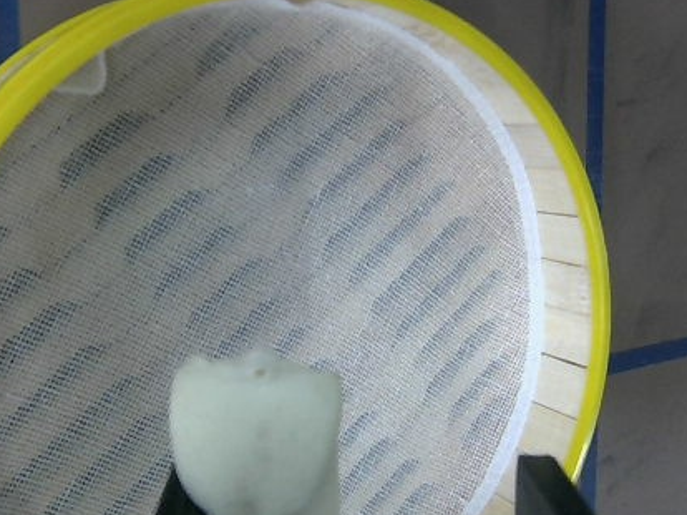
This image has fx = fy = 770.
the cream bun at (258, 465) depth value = 5.4 inches
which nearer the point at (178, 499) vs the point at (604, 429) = the point at (178, 499)
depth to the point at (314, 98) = 9.8 inches
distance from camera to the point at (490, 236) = 11.1 inches
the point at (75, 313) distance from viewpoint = 8.9 inches
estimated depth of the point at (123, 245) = 9.0 inches
